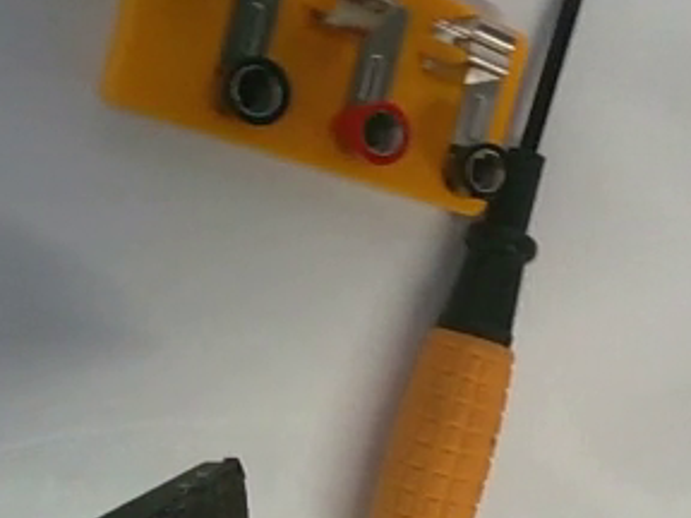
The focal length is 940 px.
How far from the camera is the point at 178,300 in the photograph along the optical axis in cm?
18.4

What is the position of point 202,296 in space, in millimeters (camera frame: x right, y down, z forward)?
(-26, 7, 186)

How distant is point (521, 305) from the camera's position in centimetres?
21.7

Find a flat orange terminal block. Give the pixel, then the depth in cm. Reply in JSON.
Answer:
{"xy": [317, 46], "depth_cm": 17.9}

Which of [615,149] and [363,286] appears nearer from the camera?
[363,286]

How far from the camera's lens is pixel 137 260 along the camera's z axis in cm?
18.0

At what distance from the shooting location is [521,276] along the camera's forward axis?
20.1 cm

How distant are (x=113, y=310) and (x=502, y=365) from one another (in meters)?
0.077

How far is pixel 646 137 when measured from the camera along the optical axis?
0.740 feet

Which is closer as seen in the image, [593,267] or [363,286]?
[363,286]

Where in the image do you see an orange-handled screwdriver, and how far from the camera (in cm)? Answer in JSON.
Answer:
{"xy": [442, 464], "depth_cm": 18.9}

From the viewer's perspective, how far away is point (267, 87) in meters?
0.166

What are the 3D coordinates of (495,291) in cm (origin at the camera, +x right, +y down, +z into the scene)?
(3.2, 0.7, 19.7)

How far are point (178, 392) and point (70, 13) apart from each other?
6.9 centimetres

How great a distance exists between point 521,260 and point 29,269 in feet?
0.311

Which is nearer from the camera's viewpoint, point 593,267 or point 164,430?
point 164,430

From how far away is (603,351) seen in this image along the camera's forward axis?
0.752 feet

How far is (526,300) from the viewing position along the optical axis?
0.217 m
